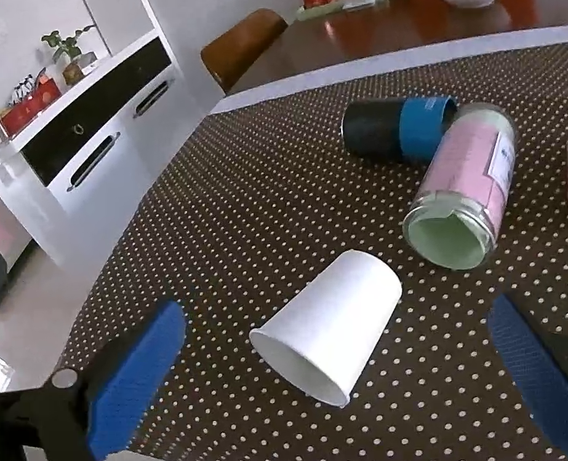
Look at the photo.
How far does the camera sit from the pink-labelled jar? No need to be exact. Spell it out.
Nine inches.
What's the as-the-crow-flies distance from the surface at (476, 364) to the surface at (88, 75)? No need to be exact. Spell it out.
Fifty-seven inches.
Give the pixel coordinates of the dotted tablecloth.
(273, 205)
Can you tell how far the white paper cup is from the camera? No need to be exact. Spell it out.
Eight inches.
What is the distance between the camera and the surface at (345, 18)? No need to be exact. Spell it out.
Thirty-five inches.
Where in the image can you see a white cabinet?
(101, 137)
